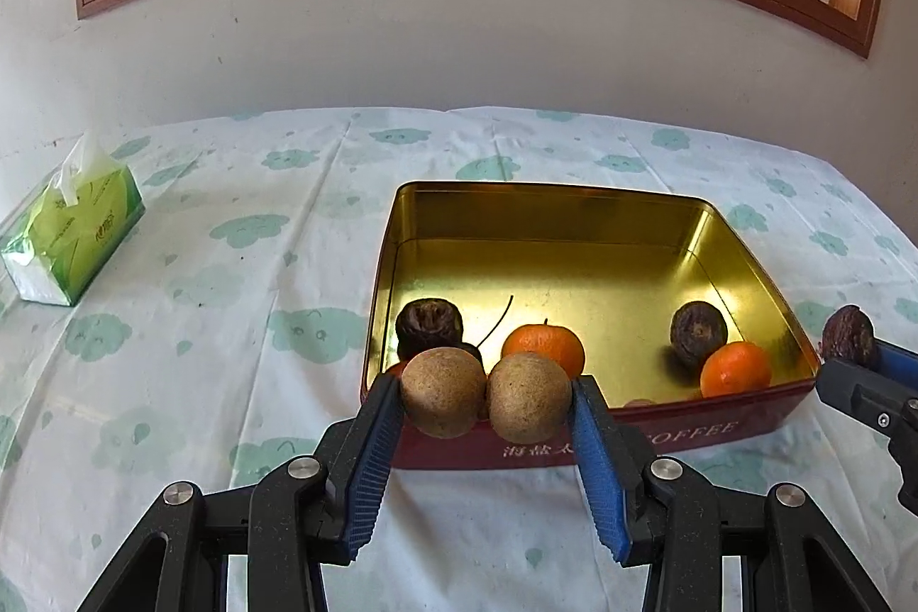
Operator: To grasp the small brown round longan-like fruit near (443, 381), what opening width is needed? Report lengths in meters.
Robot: Roughly 0.022 m.
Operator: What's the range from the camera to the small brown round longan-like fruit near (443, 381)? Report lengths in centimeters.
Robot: Roughly 11.0 cm.
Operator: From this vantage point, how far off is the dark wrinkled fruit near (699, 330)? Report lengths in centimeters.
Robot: Roughly 23.6 cm.
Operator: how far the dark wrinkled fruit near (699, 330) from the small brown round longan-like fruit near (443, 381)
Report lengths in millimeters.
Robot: Roughly 188 mm.
